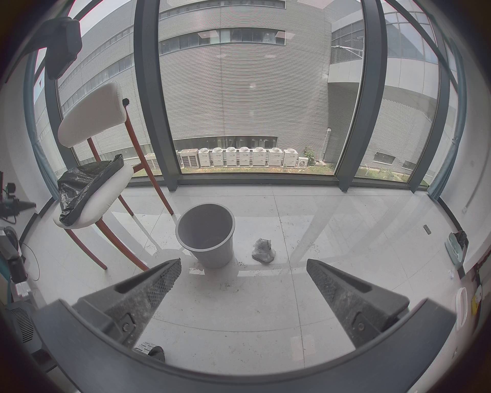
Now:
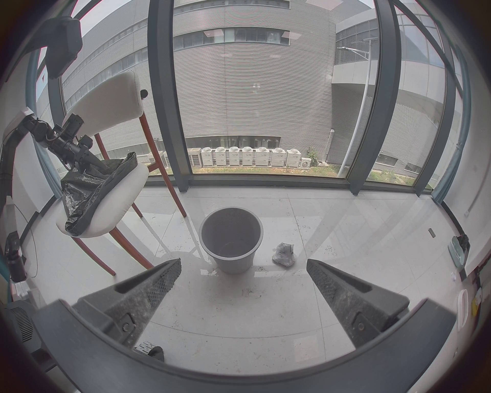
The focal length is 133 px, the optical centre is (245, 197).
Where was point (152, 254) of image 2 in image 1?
[140, 249]
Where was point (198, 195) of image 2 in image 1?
[187, 194]
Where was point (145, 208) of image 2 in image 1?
[137, 207]
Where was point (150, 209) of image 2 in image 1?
[141, 208]
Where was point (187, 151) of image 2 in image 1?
[177, 152]
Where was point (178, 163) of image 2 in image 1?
[166, 164]
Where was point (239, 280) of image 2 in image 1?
[218, 274]
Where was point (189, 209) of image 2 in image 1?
[178, 208]
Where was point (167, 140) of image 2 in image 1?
[155, 143]
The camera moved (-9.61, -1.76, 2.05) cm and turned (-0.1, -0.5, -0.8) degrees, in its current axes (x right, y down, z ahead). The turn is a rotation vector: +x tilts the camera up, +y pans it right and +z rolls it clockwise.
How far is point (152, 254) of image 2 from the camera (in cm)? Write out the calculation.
Match in image 1: (140, 249)
Lens distortion: too large to triangulate
Depth by eye ≈ 57.1 cm
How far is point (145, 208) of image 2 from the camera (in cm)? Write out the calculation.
Match in image 1: (137, 207)
Lens distortion: too large to triangulate
Depth by eye ≈ 81.2 cm
